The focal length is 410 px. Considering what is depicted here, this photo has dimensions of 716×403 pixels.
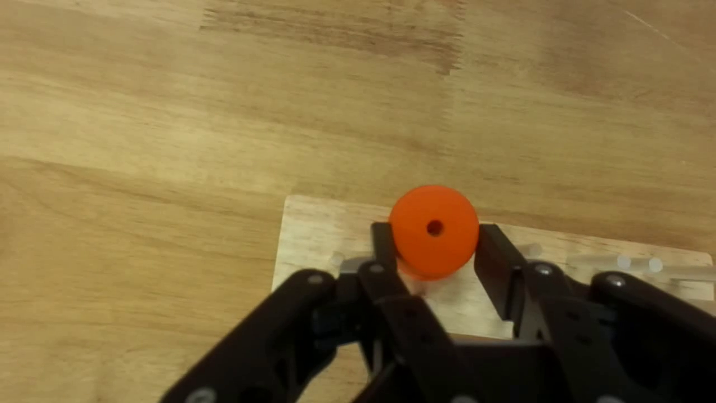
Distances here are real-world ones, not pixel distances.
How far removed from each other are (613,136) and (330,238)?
16.3cm

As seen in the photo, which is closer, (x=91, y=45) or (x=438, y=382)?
(x=438, y=382)

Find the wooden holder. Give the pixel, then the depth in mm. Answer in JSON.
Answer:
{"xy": [313, 235], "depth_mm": 199}

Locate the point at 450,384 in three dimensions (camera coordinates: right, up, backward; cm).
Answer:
(1.6, -3.2, -7.3)

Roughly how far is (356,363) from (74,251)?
13.8 cm

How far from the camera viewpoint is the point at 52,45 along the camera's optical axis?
19.9 cm

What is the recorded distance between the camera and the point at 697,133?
0.230m

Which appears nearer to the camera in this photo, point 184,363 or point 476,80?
point 184,363

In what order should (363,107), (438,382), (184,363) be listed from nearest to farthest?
(438,382)
(184,363)
(363,107)

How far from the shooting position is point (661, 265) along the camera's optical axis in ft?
0.666

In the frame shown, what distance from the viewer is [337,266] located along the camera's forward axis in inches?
7.73

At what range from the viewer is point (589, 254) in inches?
8.18

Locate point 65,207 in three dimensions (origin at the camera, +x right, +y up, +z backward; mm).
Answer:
(-135, -2, -189)

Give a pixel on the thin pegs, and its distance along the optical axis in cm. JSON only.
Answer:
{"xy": [623, 261], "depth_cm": 20.0}

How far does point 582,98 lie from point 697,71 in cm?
7.4

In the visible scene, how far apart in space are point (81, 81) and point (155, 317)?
0.387 ft

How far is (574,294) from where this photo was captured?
0.373 ft

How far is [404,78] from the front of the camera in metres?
0.216

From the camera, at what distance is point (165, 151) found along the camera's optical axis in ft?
0.647
